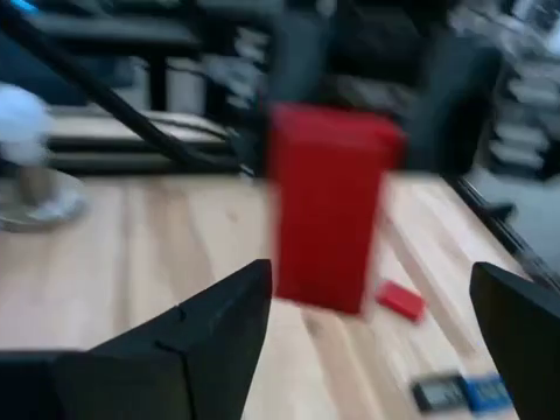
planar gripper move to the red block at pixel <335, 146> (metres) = 0.011 left and 0.035 up
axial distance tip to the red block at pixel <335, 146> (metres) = 0.012
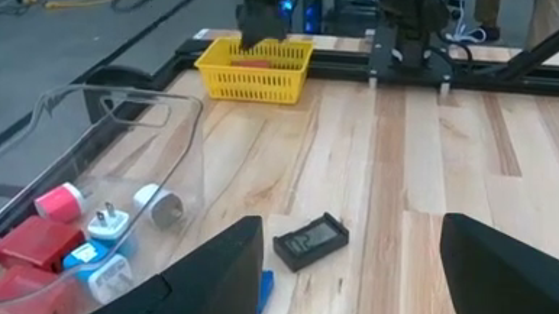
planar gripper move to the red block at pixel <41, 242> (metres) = 0.243 left and 0.149 down
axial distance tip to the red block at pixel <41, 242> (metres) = 0.247
